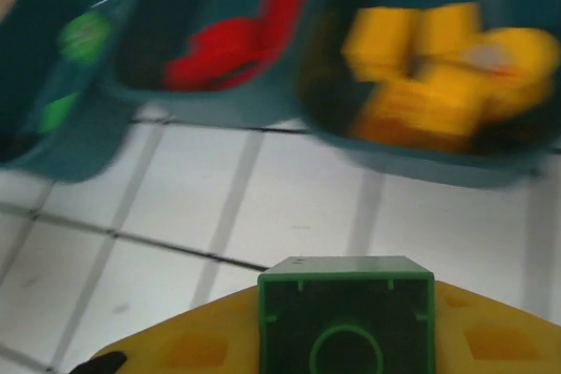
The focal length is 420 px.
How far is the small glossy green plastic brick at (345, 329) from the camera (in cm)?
7.5
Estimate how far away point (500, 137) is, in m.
0.249
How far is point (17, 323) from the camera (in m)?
0.316
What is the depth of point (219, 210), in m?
0.299
